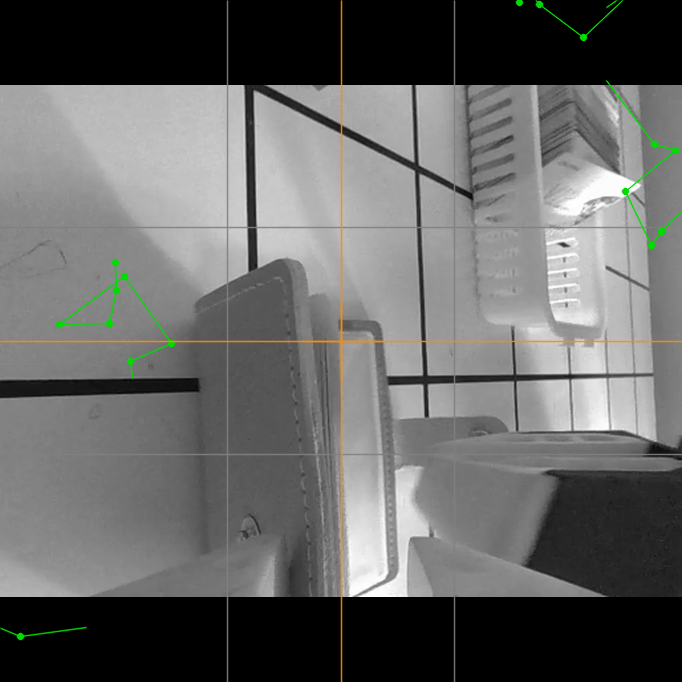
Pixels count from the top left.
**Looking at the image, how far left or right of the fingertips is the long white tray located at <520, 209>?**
Right by 3.5 inches.

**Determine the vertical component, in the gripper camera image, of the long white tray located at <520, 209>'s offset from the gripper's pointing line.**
Up by 1.1 inches.

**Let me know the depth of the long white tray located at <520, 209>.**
About 10.3 inches.

